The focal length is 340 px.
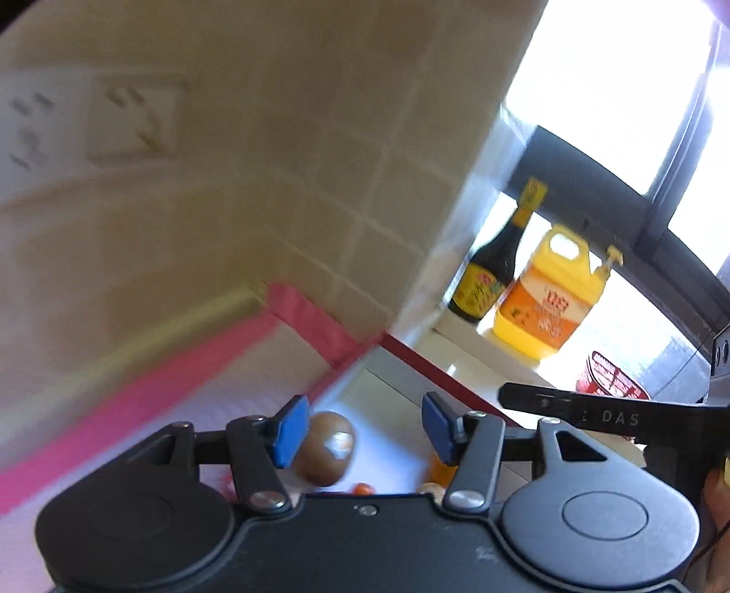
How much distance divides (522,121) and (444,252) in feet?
0.654

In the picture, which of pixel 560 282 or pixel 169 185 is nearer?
pixel 169 185

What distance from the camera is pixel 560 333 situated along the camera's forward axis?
51.3 cm

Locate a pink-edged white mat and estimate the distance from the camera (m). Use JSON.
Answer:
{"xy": [151, 411], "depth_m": 0.265}

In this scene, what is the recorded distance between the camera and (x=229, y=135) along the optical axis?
0.256 meters

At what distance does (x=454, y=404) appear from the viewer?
0.342 m

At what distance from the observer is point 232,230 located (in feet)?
1.123

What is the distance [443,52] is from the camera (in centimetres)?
22.0

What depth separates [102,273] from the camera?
220mm

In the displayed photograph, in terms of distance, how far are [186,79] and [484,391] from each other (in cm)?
56.2

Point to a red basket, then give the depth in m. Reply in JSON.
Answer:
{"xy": [612, 381], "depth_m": 0.490}

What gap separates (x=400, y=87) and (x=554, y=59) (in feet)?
0.831

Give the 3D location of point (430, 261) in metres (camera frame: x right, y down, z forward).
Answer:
(0.062, -0.060, 0.331)

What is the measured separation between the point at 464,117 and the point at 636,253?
1.375 ft

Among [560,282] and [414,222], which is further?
[560,282]

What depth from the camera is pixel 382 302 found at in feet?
1.162

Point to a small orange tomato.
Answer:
(363, 489)

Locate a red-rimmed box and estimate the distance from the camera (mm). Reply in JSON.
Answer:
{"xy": [431, 369], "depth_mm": 341}

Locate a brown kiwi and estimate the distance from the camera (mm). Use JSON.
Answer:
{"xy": [326, 449], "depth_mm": 257}

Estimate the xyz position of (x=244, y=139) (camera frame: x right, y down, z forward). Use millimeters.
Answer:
(-119, -175, 275)

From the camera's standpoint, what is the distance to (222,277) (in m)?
0.372

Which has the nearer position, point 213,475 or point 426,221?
point 213,475
